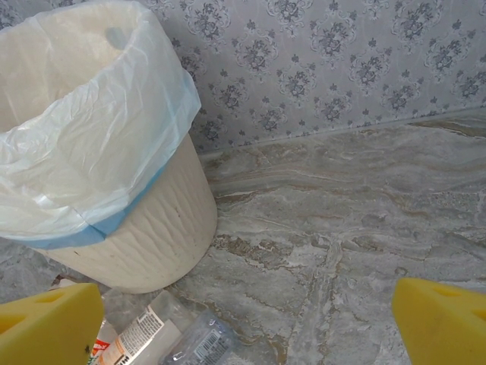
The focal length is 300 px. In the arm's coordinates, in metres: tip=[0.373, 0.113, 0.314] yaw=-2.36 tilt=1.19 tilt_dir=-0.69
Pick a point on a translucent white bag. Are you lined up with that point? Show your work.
Translucent white bag: pixel (100, 104)
Spot straight below the gripper: below the picture
Error right in the picture ≈ -0.105 m
Error up in the picture ≈ 0.147 m
Picture right, in the arm's axes = (cos(yaw), sin(yaw)) = (cos(-2.36), sin(-2.36)) = (-0.710, -0.704)
Picture up, in the arm's axes = (-sin(yaw), cos(yaw)) = (0.704, -0.710)
Move = error right * picture right + error up * picture up = -0.105 * (-0.710, -0.704) + 0.147 * (0.704, -0.710) = (0.178, -0.030) m
New position = tip + move = (0.373, 0.113) + (0.178, -0.030) = (0.551, 0.083) m
Length of the move = sqrt(0.178^2 + (-0.030)^2) = 0.181 m
Lined up (within 0.02 m)? 0.181 >= 0.02, so no
